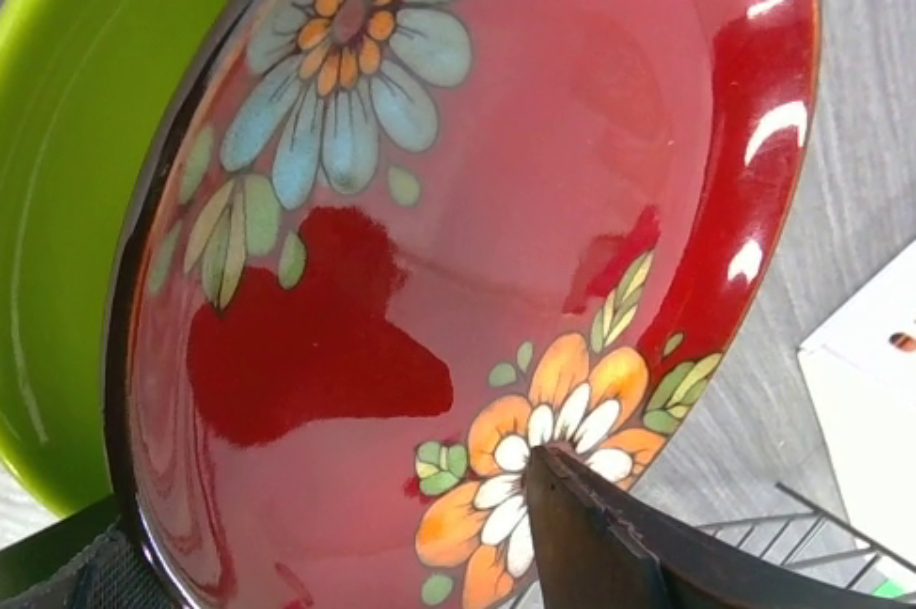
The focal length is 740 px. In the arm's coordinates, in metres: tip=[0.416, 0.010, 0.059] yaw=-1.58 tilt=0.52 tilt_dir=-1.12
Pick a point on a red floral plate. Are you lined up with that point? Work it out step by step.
Red floral plate: at (458, 217)
Going straight down, the gripper lands at: (374, 451)
Error right in the picture ≈ 0.023 m
Error up in the picture ≈ 0.042 m
Picture right, in the arm's axes = (cos(yaw), sin(yaw)) = (cos(-1.58), sin(-1.58)) = (-0.009, -1.000)
Picture up, in the arm's axes = (-sin(yaw), cos(yaw)) = (1.000, -0.009)
Move = error right × picture right + error up × picture up = 0.023 × (-0.009, -1.000) + 0.042 × (1.000, -0.009) = (0.042, -0.023) m
Goal = tip + move = (0.416, 0.010) + (0.042, -0.023) = (0.458, -0.013) m
Distance to move = √(0.042² + (-0.023)²) = 0.048 m
Lined up (within 0.02 m)? 0.048 ≥ 0.02, so no
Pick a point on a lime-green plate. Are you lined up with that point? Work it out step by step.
Lime-green plate: at (91, 46)
Going straight down, the gripper lands at: (374, 451)
Error right in the picture ≈ -0.034 m
Error up in the picture ≈ 0.077 m
Picture right, in the arm's axes = (cos(yaw), sin(yaw)) = (cos(-1.58), sin(-1.58)) = (-0.009, -1.000)
Picture up, in the arm's axes = (-sin(yaw), cos(yaw)) = (1.000, -0.009)
Move = error right × picture right + error up × picture up = -0.034 × (-0.009, -1.000) + 0.077 × (1.000, -0.009) = (0.077, 0.033) m
Goal = tip + move = (0.416, 0.010) + (0.077, 0.033) = (0.493, 0.043) m
Distance to move = √(0.077² + 0.033²) = 0.084 m
Lined up (within 0.02 m)? 0.084 ≥ 0.02, so no
